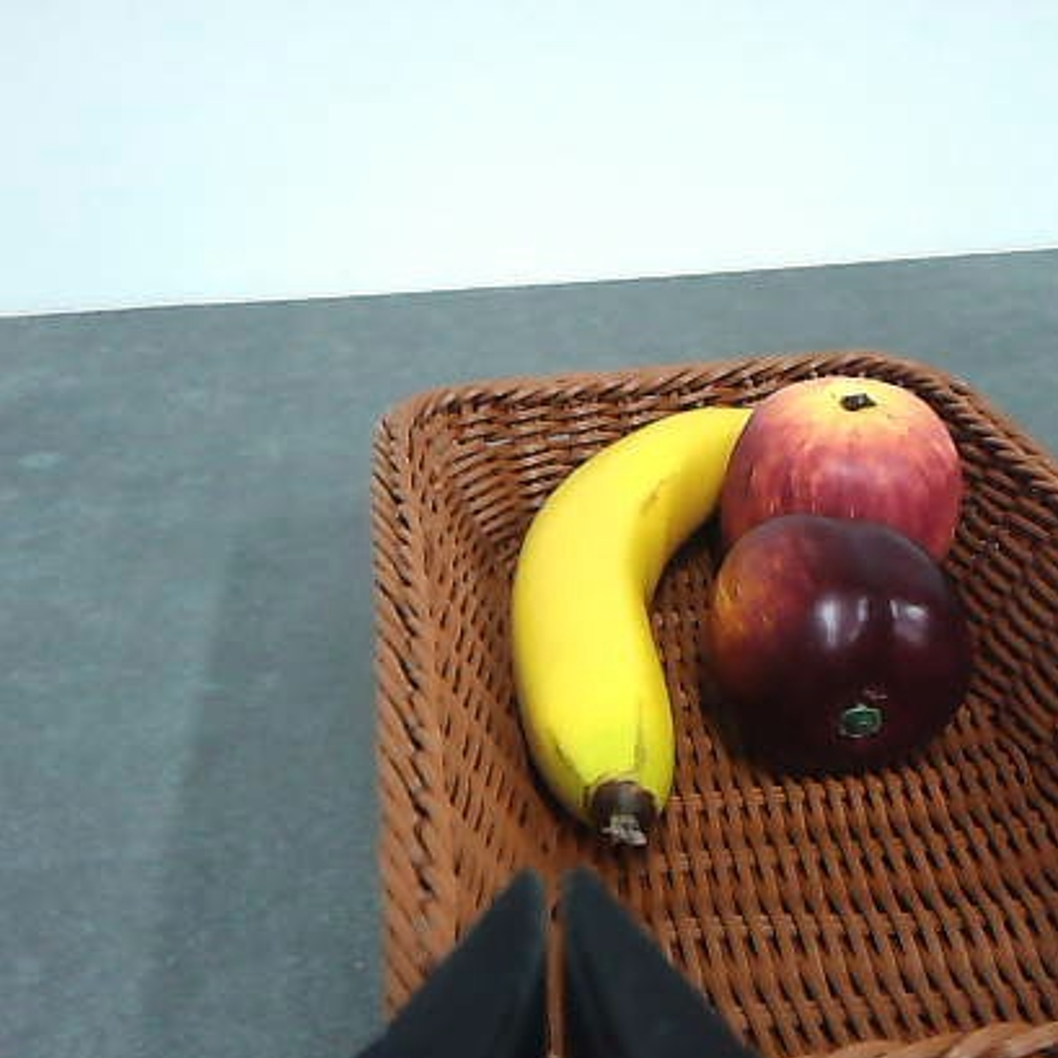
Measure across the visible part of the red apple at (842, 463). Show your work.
Real size ~ 6.8 cm
Edge pixels: (734, 455), (964, 474)
Apparent size = sqrt((964 - 734)**2 + (474 - 455)**2) = 231 px
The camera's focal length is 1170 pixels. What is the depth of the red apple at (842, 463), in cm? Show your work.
Distance = focal length * real size / apparent size = 1170 * 6.8 / 231 = 34.4 cm
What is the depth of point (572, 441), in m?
0.427
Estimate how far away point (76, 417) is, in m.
0.573
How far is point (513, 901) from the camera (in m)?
0.113
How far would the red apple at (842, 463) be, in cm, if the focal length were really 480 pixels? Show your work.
Distance = focal length * real size / apparent size = 480 * 6.8 / 231 = 14.1 cm
